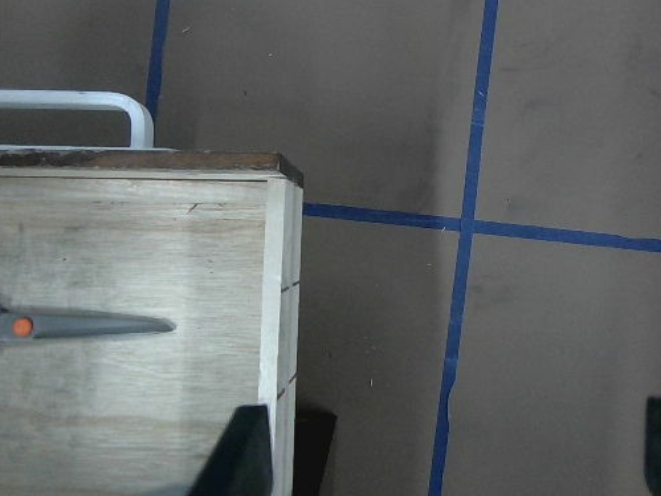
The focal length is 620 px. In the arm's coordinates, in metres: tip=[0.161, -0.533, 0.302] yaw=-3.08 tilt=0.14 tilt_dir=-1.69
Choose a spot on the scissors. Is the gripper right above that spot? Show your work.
Scissors: at (5, 326)
Going straight down, the gripper lands at: (418, 278)
Error right in the image ≈ -0.233 m
Error up in the image ≈ -0.006 m
Image right, in the arm's axes = (cos(yaw), sin(yaw)) = (cos(-3.08), sin(-3.08)) = (-0.998, -0.062)
Image up, in the arm's axes = (-sin(yaw), cos(yaw)) = (0.062, -0.998)
Move = error right × image right + error up × image up = -0.233 × (-0.998, -0.062) + (-0.006) × (0.062, -0.998) = (0.232, 0.020) m
Goal = tip + move = (0.161, -0.533) + (0.232, 0.020) = (0.393, -0.513) m
Distance to move = √(0.232² + 0.020²) = 0.233 m
Lined up (within 0.02 m)? 0.233 ≥ 0.02, so no
